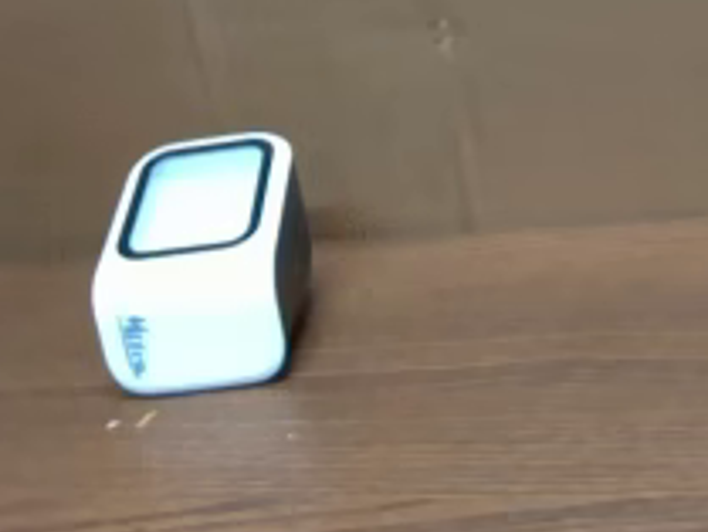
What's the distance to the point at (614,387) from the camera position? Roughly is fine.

47 cm.

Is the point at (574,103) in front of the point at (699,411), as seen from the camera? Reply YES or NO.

NO.

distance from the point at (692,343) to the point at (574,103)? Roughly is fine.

18 cm.

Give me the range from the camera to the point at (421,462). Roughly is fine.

45 cm.

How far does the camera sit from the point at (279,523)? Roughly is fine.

44 cm.

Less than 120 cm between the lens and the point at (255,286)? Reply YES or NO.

YES.

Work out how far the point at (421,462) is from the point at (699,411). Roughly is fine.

12 cm.

